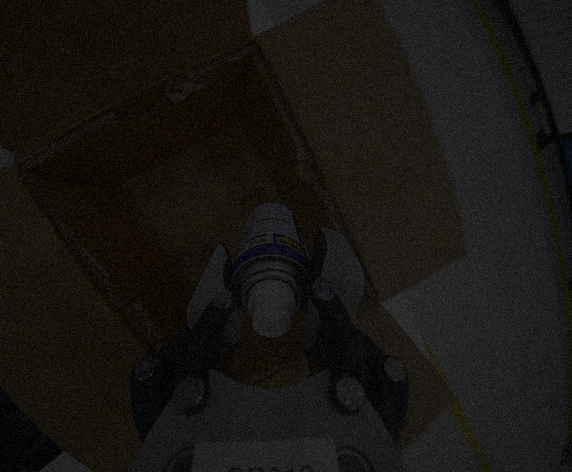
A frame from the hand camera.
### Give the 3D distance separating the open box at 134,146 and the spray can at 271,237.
9 inches

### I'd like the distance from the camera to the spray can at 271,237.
4 inches

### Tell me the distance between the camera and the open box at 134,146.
9 inches

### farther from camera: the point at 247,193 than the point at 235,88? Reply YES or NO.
YES

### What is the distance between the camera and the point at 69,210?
8 inches

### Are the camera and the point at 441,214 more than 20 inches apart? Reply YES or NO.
NO

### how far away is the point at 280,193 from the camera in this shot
13 inches

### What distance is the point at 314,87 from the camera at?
8 inches

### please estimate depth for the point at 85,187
9 inches

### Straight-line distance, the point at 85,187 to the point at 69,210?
3 inches

